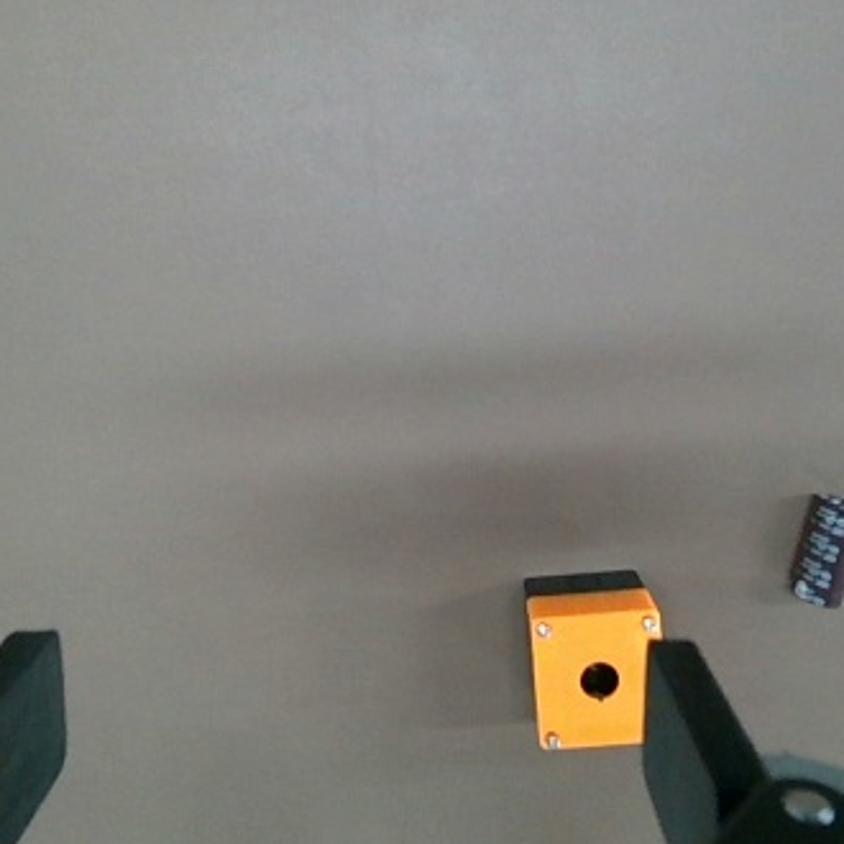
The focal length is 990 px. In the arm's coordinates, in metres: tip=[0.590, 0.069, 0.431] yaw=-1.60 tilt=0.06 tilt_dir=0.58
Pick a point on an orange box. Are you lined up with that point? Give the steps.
Orange box: pixel (594, 620)
Where the gripper would land: (427, 352)
Error right in the image ≈ 0.093 m
Error up in the image ≈ -0.145 m
Image right, in the arm's axes = (cos(yaw), sin(yaw)) = (cos(-1.60), sin(-1.60)) = (-0.029, -1.000)
Image up, in the arm's axes = (-sin(yaw), cos(yaw)) = (1.000, -0.029)
Move = error right × image right + error up × image up = 0.093 × (-0.029, -1.000) + (-0.145) × (1.000, -0.029) = (-0.148, -0.089) m
Goal = tip + move = (0.590, 0.069) + (-0.148, -0.089) = (0.442, -0.020) m
Distance to move = √((-0.148)² + (-0.089)²) = 0.173 m
Lined up (within 0.02 m)? 0.173 ≥ 0.02, so no
